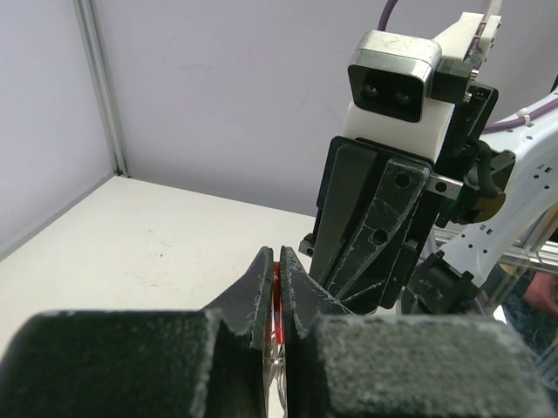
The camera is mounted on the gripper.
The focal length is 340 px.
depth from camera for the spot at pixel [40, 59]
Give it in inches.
25 inches.
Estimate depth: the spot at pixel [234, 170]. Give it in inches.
33 inches.
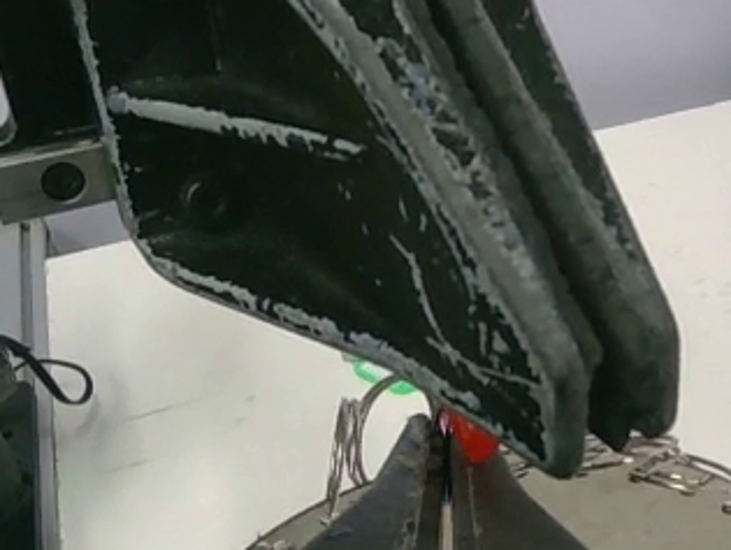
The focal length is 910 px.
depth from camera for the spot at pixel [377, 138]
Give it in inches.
4 inches.
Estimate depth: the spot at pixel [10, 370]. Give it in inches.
19 inches.
